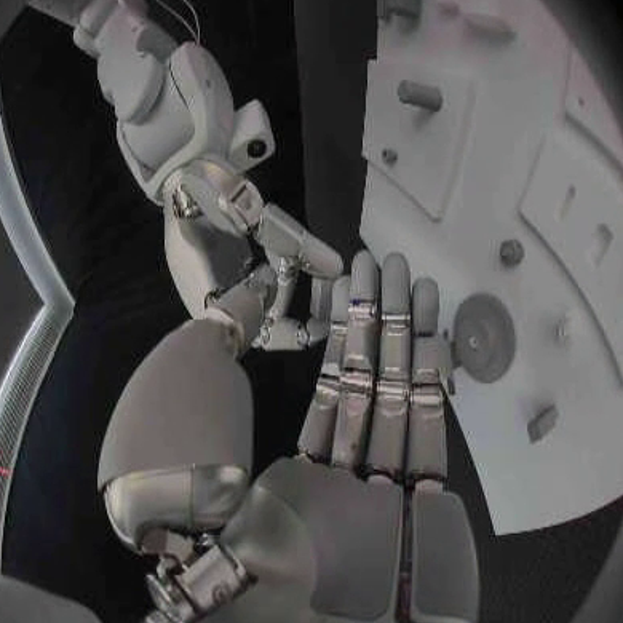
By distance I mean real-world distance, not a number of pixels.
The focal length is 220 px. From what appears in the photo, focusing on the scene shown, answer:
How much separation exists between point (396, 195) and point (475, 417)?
0.682 feet

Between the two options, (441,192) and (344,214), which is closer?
(441,192)

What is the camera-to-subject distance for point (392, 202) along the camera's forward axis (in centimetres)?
24.9

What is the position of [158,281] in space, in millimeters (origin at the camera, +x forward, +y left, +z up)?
(1120, 927, 164)

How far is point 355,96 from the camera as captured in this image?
0.851ft

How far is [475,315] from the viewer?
14.6 centimetres

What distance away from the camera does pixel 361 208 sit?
0.339 metres

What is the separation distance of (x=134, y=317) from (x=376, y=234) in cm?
124.1

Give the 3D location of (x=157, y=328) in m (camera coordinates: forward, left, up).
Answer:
(0.892, 0.753, -0.054)

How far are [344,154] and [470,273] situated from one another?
280 millimetres

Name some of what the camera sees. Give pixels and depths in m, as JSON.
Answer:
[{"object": "gear", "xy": [481, 334], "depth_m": 0.140}]

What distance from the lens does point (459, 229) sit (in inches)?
6.33

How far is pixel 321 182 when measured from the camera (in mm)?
492

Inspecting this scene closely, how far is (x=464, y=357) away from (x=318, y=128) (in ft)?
1.471

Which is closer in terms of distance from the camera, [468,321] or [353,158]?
[468,321]

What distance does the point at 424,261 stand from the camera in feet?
0.715

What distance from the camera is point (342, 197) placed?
0.400m

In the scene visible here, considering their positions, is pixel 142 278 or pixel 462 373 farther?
pixel 142 278
